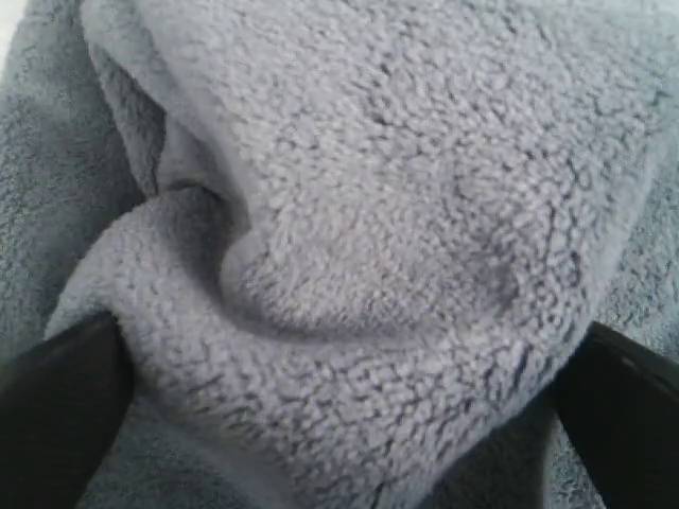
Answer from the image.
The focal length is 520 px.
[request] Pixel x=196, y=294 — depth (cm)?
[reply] About 10.3 centimeters.
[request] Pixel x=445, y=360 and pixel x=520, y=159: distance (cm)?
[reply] About 3.4 centimeters.
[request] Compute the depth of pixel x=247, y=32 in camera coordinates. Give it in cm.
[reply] About 9.2 centimeters.
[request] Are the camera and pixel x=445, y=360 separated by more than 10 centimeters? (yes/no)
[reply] No.
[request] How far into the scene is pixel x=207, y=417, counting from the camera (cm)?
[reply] About 8.8 centimeters.
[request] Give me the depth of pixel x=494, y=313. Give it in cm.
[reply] About 8.5 centimeters.
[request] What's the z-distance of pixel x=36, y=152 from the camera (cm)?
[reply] About 14.6 centimeters.
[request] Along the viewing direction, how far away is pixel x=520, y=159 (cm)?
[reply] About 8.3 centimeters.
